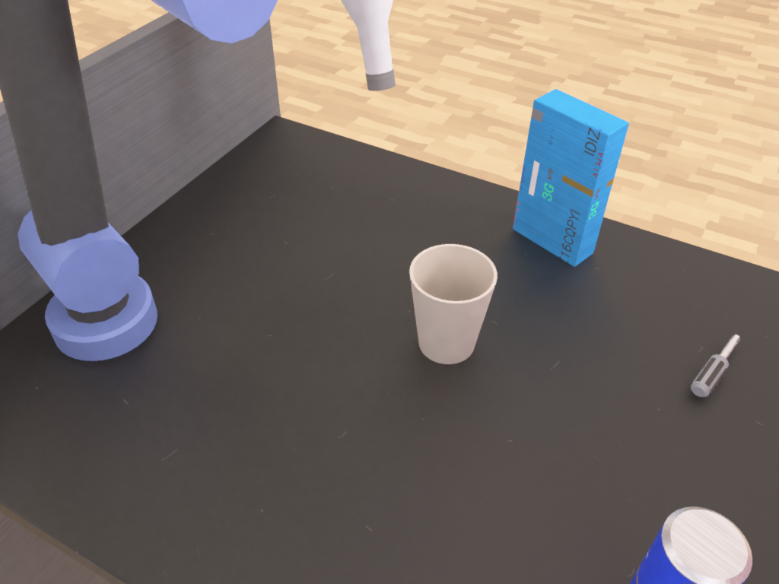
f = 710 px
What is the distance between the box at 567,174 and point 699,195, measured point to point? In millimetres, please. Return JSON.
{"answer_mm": 1739}
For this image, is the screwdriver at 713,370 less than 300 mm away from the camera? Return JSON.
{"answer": false}
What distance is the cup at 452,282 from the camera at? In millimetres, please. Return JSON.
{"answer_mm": 712}
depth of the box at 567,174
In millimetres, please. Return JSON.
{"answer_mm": 752}
